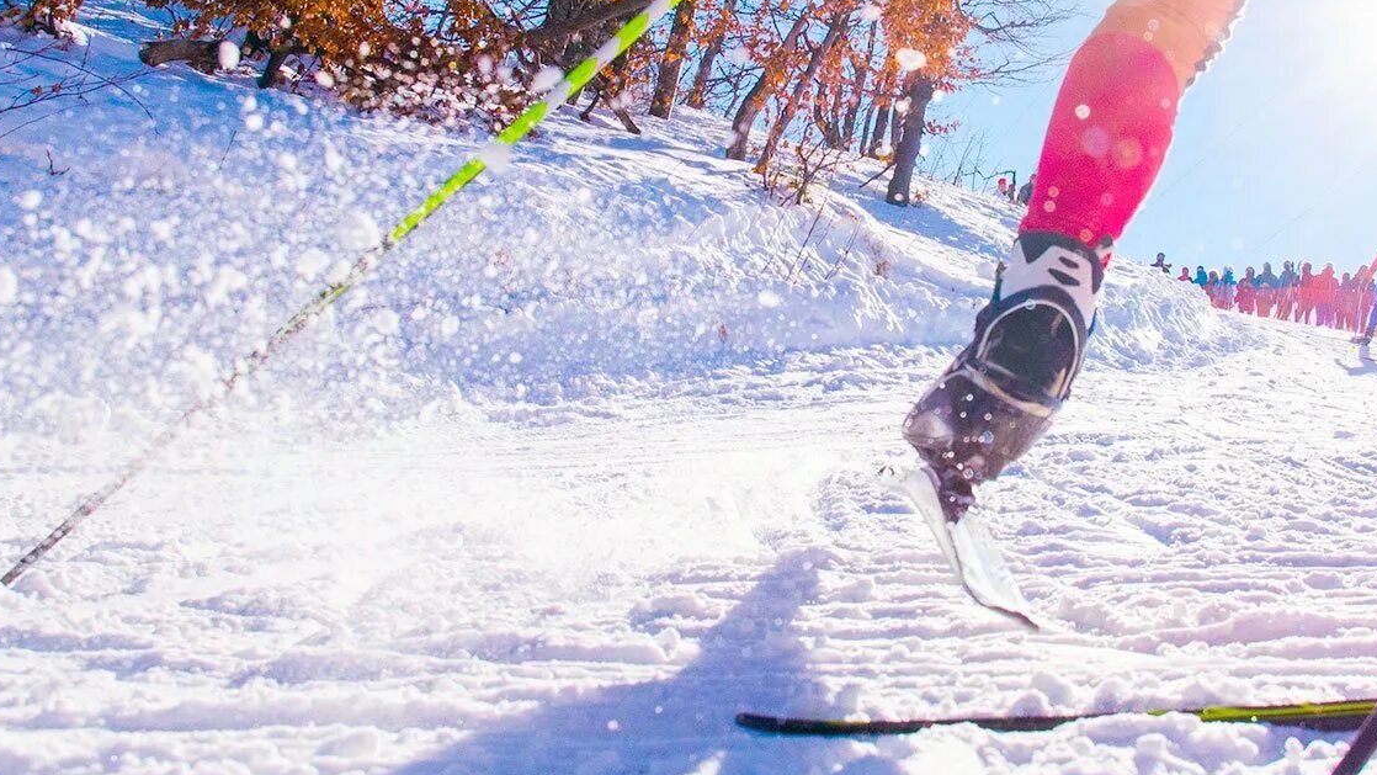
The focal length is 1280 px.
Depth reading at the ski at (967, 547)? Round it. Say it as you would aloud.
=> Ninety-two centimetres
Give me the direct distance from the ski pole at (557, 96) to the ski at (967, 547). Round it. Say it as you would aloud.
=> Sixty-two centimetres
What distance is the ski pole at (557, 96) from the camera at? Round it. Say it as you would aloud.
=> One hundred twenty-six centimetres
